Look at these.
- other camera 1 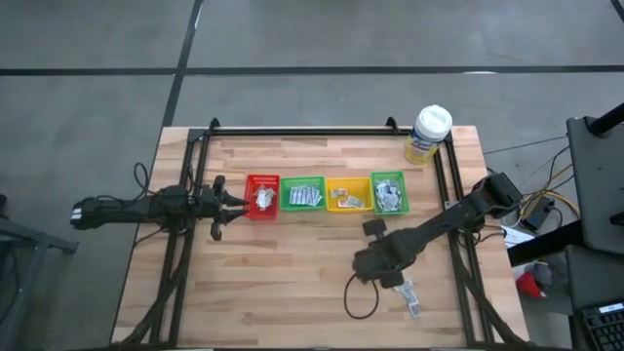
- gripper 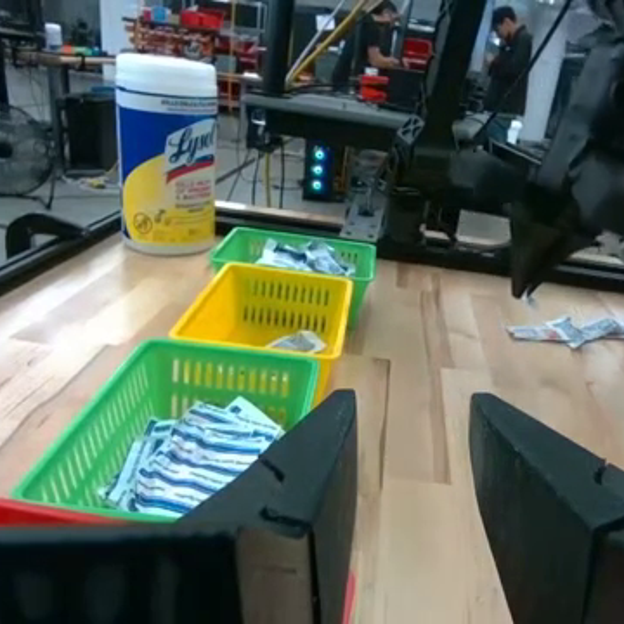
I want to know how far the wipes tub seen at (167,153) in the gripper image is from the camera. 618 millimetres
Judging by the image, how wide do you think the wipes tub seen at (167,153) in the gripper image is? 106 millimetres
